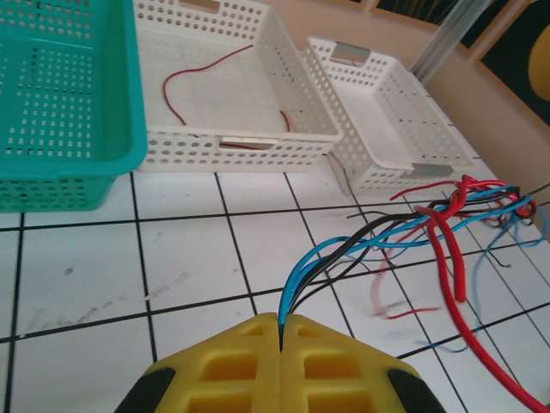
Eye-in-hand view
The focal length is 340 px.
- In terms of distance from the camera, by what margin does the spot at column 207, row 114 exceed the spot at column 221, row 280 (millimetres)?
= 138
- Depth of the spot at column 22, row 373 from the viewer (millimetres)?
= 249
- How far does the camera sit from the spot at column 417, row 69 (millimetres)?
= 878
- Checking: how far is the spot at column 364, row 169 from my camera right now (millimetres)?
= 446
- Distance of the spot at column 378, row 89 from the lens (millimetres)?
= 691
